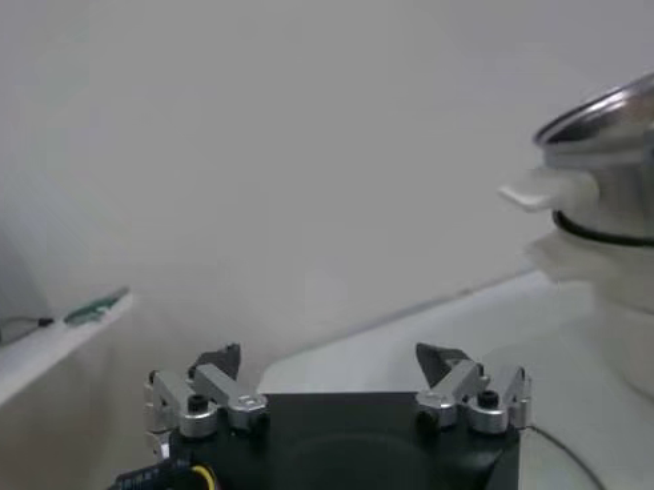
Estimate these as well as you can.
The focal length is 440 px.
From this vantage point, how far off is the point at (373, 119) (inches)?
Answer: 24.2 in
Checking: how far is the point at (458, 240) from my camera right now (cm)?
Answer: 64.9 cm
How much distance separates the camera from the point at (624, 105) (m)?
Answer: 0.403 m
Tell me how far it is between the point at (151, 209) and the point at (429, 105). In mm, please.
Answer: 439 mm
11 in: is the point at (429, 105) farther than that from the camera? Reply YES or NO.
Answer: YES
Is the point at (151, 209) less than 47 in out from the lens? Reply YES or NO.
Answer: YES
